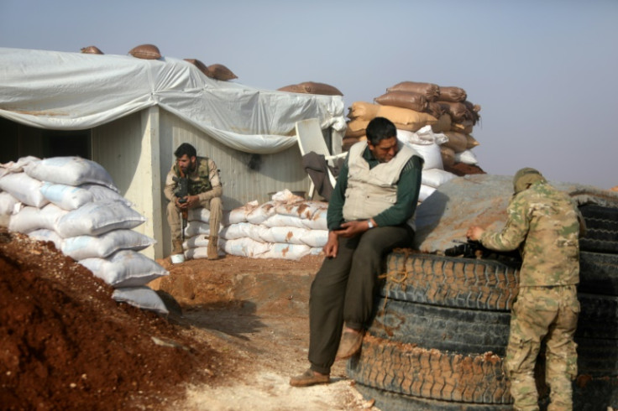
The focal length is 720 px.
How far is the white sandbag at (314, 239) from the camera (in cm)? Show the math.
Opposite edges: (300, 238), (327, 239)
Real size ≈ 37.3 cm
Apparent size = √((327 − 300)² + (239 − 238)²) = 27 px
Depth = focal length × real size / apparent size = 720 × 37.3 / 27 = 994.7 cm
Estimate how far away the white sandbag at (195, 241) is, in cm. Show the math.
Opposite edges: (182, 244), (208, 240)
Real size ≈ 38.9 cm
Apparent size = √((208 − 182)² + (244 − 240)²) = 26 px
Depth = focal length × real size / apparent size = 720 × 38.9 / 26 = 1077.2 cm
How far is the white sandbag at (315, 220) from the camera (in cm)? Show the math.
Opposite edges: (302, 219), (326, 219)
Real size ≈ 32.8 cm
Apparent size = 326 − 302 = 24 px
Depth = focal length × real size / apparent size = 720 × 32.8 / 24 = 984.0 cm
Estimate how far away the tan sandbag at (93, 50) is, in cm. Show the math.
Opposite edges: (80, 50), (103, 52)
Real size ≈ 32.7 cm
Apparent size = √((103 − 80)² + (52 − 50)²) = 23 px
Depth = focal length × real size / apparent size = 720 × 32.7 / 23 = 1023.7 cm
